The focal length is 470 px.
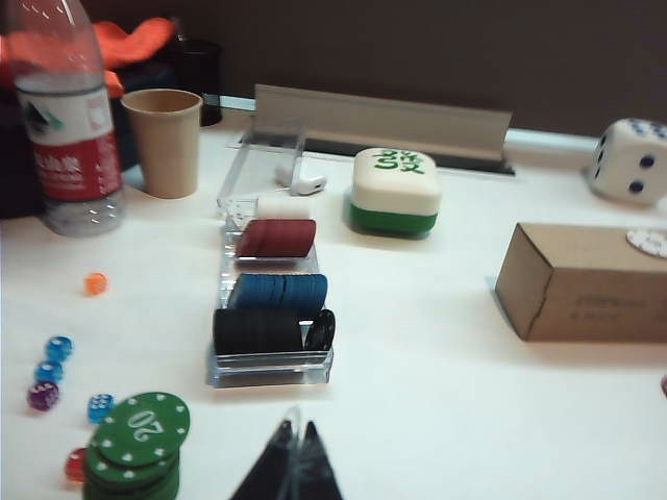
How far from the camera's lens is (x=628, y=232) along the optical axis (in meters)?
0.371

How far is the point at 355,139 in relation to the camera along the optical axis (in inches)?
26.84

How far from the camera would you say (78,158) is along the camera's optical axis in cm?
37.0

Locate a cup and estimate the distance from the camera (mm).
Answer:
(166,141), 447 mm

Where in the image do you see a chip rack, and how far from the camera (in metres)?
(272,311), 0.297 metres

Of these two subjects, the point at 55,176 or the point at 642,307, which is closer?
the point at 642,307

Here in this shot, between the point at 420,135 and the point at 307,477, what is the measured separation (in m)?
0.647

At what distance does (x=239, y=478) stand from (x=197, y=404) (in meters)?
0.055

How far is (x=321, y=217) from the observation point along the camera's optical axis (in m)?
0.483

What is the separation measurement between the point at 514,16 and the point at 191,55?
0.425 m

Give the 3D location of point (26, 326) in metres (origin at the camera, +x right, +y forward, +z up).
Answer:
(-0.211, 0.318, -0.050)

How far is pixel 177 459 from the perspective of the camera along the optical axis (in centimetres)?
20.7

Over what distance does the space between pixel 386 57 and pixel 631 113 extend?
361mm

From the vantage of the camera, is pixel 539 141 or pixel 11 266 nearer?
pixel 11 266

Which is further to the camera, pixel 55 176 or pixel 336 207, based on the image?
pixel 336 207

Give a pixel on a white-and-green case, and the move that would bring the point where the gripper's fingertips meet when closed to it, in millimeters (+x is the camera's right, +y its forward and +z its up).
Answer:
(394, 191), offset (57, 338, 93)

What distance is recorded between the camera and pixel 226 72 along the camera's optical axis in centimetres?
69.3

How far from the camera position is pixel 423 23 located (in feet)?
2.081

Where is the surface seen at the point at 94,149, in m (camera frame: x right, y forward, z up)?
(-0.196, 0.375, 0.080)

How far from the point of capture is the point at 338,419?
11.07 inches
